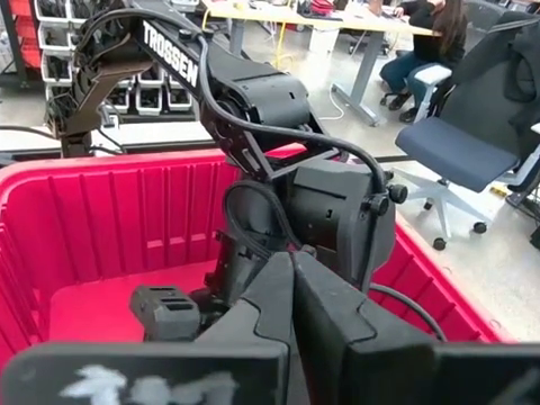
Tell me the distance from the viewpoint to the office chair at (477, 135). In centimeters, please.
204.1 cm
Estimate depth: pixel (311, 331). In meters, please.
0.080 m
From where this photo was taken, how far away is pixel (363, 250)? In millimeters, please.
242 mm
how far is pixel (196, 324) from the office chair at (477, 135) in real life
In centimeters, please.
219.4 cm
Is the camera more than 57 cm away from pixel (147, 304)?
nope
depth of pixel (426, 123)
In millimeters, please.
2085 mm
